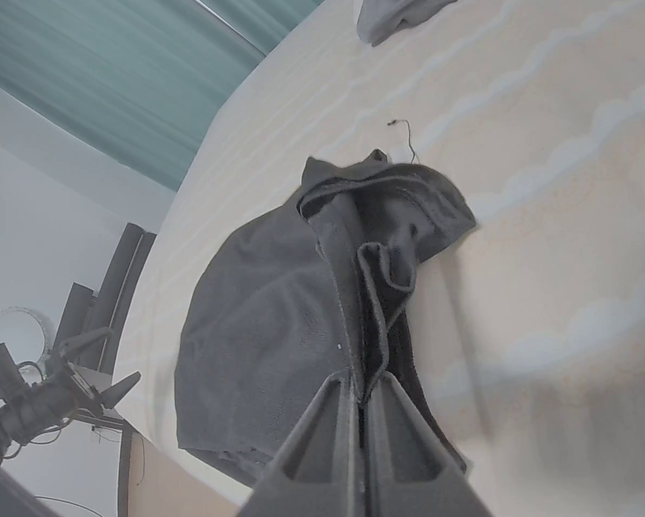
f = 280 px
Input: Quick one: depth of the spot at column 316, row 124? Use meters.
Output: 0.315 m
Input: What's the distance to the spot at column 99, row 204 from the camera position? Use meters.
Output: 1.945 m
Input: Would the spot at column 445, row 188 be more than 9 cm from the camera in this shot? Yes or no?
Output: Yes
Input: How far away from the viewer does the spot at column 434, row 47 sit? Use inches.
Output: 7.9 in
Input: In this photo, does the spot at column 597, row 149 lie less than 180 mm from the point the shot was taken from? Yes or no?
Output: Yes
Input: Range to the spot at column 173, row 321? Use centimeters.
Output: 43.7 cm
